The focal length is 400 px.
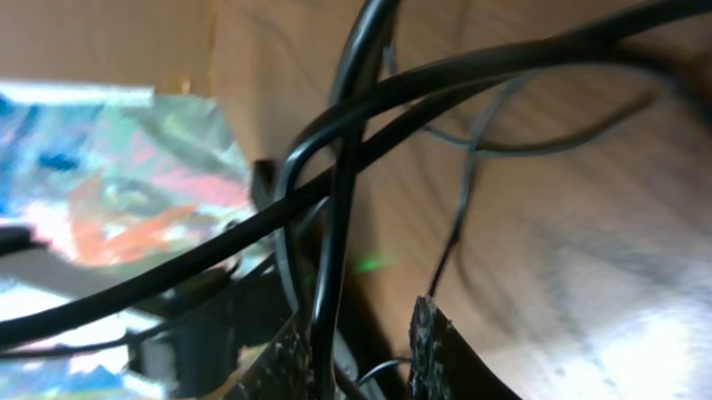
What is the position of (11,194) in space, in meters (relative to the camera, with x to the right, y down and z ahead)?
(-0.655, -0.011, 0.743)

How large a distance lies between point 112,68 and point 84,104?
9.3 cm

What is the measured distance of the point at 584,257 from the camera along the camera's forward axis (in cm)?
16.9

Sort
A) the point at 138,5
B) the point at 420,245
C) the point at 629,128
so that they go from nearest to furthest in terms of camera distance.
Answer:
the point at 629,128 < the point at 420,245 < the point at 138,5

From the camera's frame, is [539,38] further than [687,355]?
Yes

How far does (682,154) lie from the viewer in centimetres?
13.6

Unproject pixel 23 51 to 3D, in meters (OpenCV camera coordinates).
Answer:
(-0.531, -0.237, 0.622)

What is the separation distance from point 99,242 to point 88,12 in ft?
1.590

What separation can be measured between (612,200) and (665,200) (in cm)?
1.8

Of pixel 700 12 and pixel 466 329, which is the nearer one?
pixel 700 12

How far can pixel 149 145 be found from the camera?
819mm

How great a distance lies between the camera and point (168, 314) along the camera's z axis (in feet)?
0.918

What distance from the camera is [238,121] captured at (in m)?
0.620

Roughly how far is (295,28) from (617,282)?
36.3 cm

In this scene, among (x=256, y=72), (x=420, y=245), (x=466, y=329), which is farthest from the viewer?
(x=256, y=72)

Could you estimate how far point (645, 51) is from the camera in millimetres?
142

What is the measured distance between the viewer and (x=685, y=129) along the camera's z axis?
0.441ft

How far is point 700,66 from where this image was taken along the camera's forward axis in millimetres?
130

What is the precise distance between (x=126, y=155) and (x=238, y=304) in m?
0.641

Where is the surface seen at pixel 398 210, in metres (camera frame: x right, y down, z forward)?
(0.030, 0.007, 0.281)

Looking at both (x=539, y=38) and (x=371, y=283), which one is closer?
(x=539, y=38)

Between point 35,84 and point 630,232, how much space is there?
841 mm

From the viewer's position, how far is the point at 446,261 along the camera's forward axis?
244 mm
